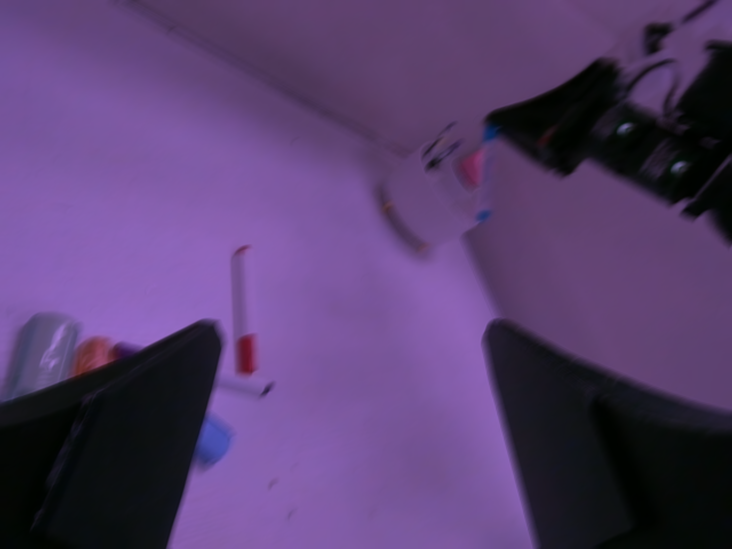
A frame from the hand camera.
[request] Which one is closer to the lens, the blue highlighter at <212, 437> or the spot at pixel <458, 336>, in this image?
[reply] The blue highlighter at <212, 437>.
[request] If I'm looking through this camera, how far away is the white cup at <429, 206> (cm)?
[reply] 64.0 centimeters.
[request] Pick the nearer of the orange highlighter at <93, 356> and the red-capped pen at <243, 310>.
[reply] The orange highlighter.
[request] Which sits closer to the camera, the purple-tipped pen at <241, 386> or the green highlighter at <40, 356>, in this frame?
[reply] The green highlighter.
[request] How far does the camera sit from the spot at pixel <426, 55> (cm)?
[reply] 68.6 centimeters.
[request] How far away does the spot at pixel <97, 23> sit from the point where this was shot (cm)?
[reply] 42.2 centimeters.
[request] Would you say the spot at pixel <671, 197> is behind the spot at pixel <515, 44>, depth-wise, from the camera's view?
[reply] No.
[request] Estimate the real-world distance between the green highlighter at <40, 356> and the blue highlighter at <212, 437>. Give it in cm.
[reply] 11.4 centimeters.
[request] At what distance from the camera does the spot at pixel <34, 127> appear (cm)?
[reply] 32.5 centimeters.
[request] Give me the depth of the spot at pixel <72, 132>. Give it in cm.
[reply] 34.6 centimeters.
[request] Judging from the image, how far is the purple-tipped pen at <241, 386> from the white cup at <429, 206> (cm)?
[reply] 39.5 centimeters.
